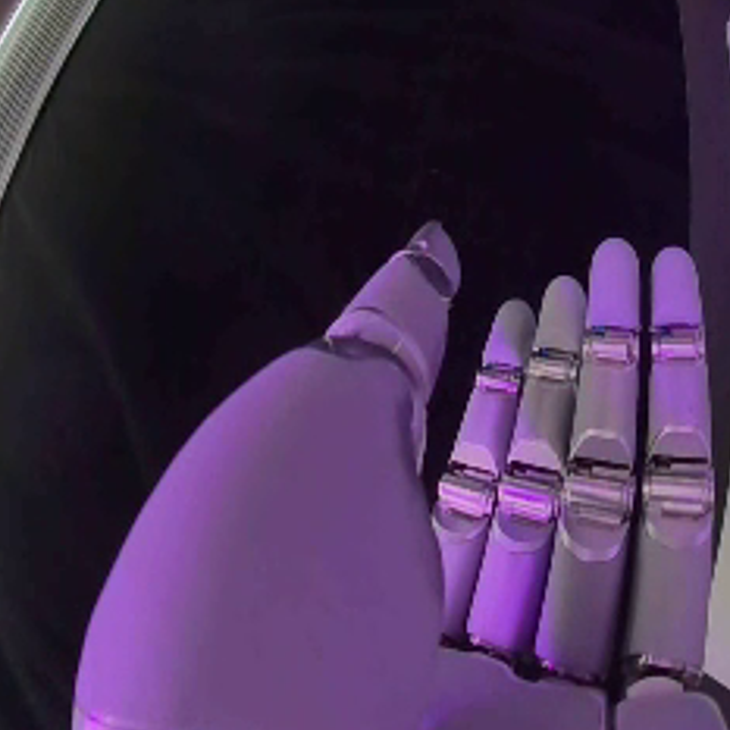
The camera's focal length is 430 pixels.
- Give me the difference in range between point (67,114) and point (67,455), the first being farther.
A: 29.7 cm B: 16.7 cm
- A
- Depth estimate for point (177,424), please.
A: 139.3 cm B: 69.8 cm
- B
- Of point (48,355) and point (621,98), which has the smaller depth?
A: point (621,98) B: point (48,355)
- A
